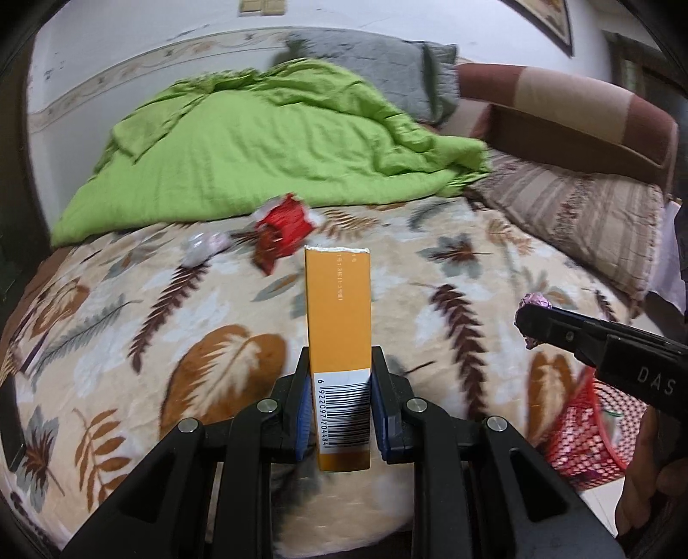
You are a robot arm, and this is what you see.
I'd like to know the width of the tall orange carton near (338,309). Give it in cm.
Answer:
2.4 centimetres
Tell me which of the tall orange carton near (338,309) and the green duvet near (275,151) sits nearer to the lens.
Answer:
the tall orange carton
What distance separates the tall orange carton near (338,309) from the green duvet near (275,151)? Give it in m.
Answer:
0.612 metres
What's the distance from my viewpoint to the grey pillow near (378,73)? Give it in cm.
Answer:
69.0 centimetres
